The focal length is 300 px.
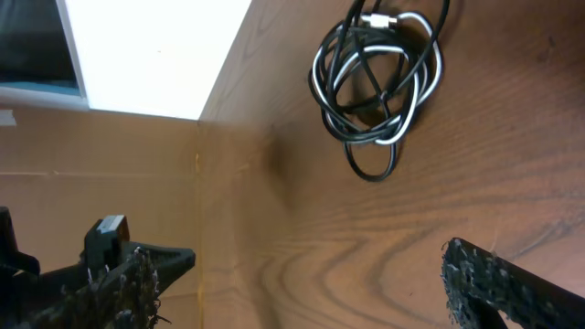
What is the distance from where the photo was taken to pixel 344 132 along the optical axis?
0.28m

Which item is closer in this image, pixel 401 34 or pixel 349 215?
pixel 401 34

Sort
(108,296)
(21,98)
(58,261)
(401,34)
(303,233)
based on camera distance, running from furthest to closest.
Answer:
(21,98) > (58,261) > (303,233) > (401,34) > (108,296)

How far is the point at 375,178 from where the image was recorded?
0.29 meters

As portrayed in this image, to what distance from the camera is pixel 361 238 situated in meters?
0.30

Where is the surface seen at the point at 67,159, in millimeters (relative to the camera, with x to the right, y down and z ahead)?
(-680, -12, 898)

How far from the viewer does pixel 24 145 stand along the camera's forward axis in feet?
2.83

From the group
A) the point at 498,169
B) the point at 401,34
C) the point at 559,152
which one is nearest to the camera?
the point at 559,152

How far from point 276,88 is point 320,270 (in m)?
0.30

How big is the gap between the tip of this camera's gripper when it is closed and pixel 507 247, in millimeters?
164

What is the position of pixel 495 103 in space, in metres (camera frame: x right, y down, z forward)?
(0.135, -0.039, 0.192)

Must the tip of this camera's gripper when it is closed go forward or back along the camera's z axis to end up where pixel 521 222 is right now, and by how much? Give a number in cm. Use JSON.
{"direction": "forward", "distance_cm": 8.3}

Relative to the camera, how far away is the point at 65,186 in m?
0.87

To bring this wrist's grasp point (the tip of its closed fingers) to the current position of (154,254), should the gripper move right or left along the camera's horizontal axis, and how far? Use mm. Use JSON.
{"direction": "left", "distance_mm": 152}

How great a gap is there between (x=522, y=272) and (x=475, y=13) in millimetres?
203

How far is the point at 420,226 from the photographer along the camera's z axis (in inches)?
9.46

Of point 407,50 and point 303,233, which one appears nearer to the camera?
point 407,50

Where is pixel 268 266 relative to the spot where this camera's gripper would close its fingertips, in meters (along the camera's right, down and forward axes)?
(-0.036, 0.139, 0.406)

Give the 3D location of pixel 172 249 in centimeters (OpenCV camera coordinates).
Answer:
(-13.7, 10.1, 34.4)

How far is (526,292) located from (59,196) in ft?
3.54

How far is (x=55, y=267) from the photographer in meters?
0.80

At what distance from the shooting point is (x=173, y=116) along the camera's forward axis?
107.5 centimetres

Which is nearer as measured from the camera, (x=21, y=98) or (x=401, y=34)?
(x=401, y=34)

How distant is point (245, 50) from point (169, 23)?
0.20 meters

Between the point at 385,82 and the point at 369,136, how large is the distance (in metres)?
0.06

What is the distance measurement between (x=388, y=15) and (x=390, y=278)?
23.3 centimetres

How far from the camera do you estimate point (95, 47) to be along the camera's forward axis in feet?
2.42
